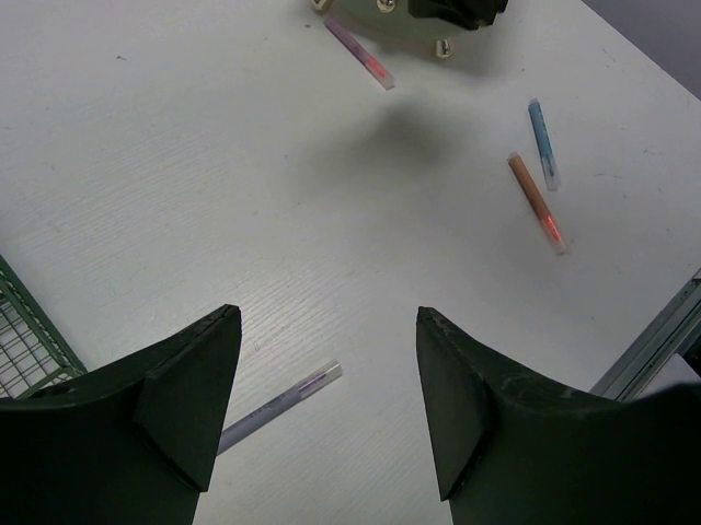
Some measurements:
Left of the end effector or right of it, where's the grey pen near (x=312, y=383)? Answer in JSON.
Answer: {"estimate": "left"}
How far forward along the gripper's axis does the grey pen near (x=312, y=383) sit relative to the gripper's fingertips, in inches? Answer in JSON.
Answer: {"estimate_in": 2.4}
